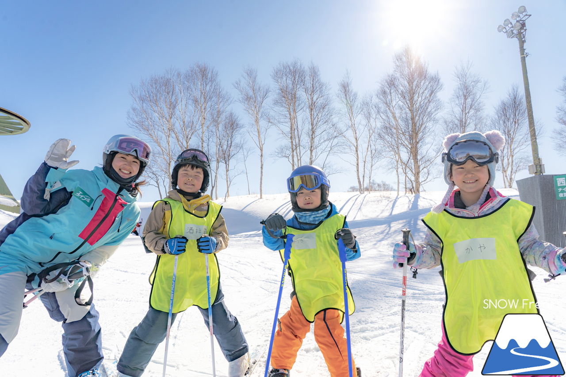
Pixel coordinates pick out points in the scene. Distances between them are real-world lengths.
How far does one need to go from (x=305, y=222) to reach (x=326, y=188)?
385mm

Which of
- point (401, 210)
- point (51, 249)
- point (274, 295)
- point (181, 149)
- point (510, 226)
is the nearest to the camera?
point (510, 226)

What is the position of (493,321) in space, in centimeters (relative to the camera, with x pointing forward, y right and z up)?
(173, 128, -81)

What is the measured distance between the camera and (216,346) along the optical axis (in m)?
3.11

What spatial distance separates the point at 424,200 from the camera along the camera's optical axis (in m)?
15.7

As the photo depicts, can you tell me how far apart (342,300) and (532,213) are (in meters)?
1.45

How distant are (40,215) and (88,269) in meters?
0.58

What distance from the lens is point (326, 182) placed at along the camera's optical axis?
2723 millimetres

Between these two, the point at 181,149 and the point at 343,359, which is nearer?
the point at 343,359

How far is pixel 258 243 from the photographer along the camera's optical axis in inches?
380

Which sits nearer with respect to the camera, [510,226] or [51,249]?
[510,226]

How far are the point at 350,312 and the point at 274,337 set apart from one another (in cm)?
64

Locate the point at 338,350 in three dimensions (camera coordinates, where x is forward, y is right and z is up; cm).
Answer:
(207, 40, -118)

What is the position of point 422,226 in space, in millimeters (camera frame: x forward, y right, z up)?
(9922, 4854, -1327)

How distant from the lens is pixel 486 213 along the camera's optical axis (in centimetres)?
190

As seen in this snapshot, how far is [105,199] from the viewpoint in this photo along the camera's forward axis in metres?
2.47

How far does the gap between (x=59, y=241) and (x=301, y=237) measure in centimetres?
195

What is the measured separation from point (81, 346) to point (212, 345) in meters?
1.01

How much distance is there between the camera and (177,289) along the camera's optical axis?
2434 millimetres

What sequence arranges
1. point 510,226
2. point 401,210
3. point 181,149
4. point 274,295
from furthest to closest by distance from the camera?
point 181,149 → point 401,210 → point 274,295 → point 510,226

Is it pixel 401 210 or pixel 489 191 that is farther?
pixel 401 210

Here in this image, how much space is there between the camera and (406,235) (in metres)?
2.00

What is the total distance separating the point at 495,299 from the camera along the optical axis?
1.75 meters
